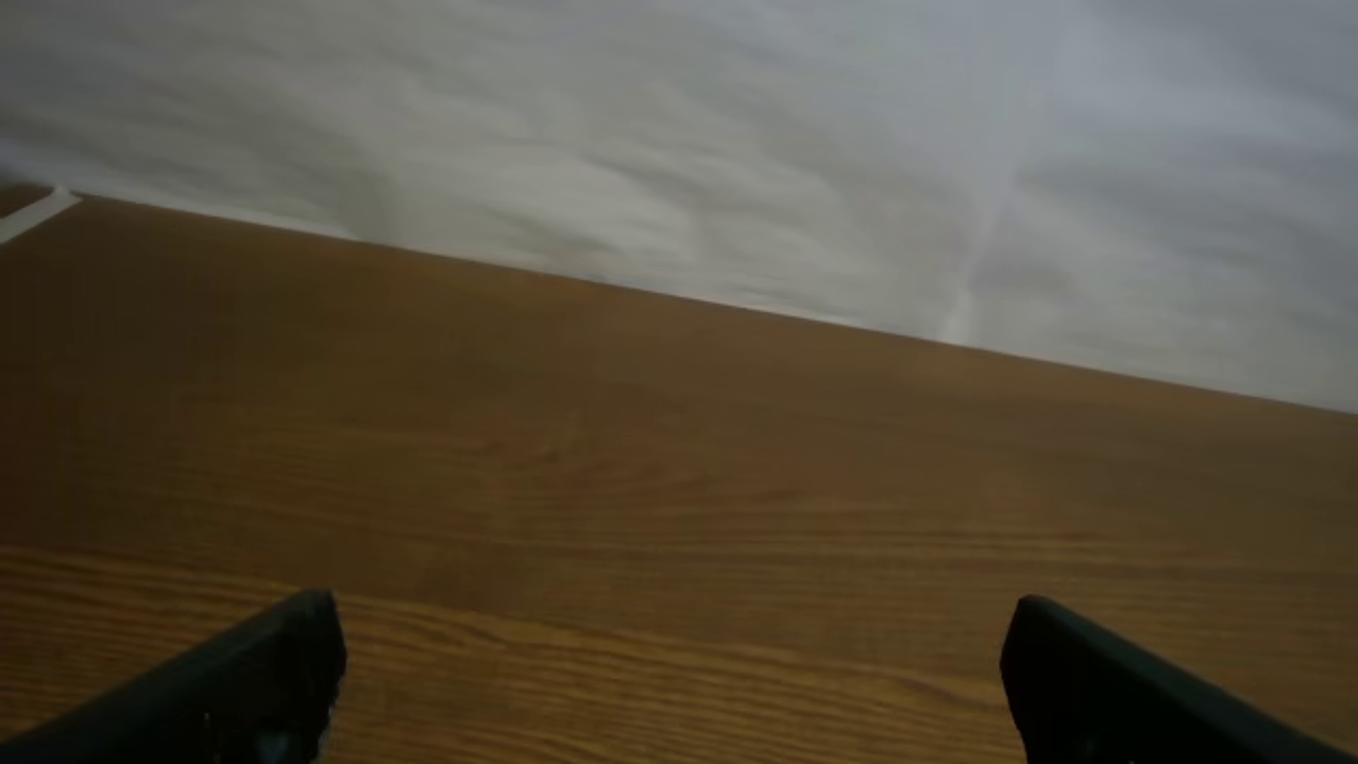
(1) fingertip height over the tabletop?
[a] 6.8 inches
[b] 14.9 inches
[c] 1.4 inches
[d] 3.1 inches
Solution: [a] 6.8 inches
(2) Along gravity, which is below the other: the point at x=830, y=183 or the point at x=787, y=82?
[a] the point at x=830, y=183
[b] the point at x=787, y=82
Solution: [a] the point at x=830, y=183
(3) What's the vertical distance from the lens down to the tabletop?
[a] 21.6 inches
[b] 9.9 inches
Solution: [b] 9.9 inches
